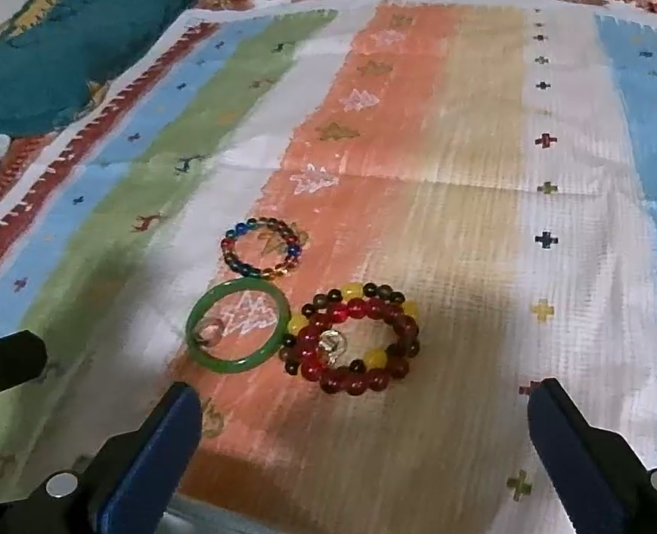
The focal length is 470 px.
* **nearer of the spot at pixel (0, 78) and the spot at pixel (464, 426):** the spot at pixel (464, 426)
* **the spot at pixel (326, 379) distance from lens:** 26.9 cm
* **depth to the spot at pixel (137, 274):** 36.1 cm
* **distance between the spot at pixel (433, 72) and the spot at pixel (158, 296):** 36.5 cm
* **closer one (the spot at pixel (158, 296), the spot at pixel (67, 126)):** the spot at pixel (158, 296)
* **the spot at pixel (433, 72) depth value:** 47.2 cm
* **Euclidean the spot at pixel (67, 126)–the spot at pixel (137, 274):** 39.8 cm
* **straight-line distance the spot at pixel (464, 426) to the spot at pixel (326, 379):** 8.5 cm
